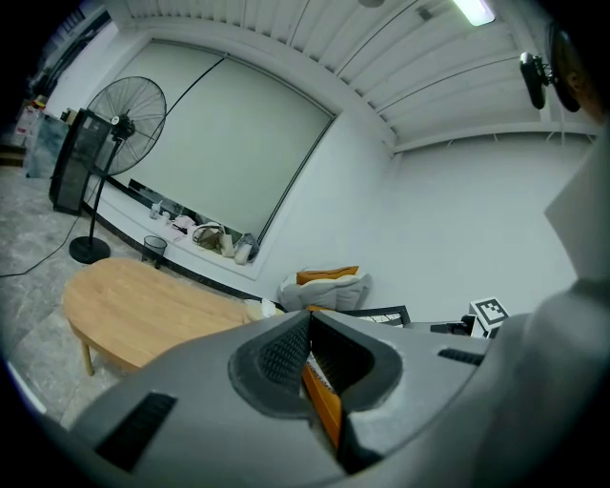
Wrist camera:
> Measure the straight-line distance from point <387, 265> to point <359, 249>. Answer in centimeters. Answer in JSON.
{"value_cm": 43.2}
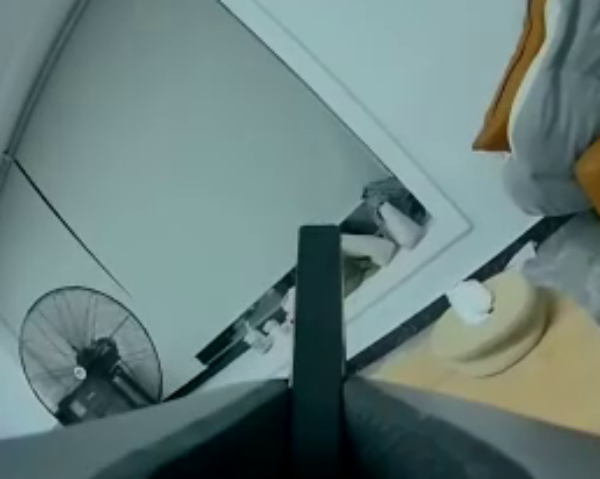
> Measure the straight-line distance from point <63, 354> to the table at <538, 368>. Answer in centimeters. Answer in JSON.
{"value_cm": 182.2}
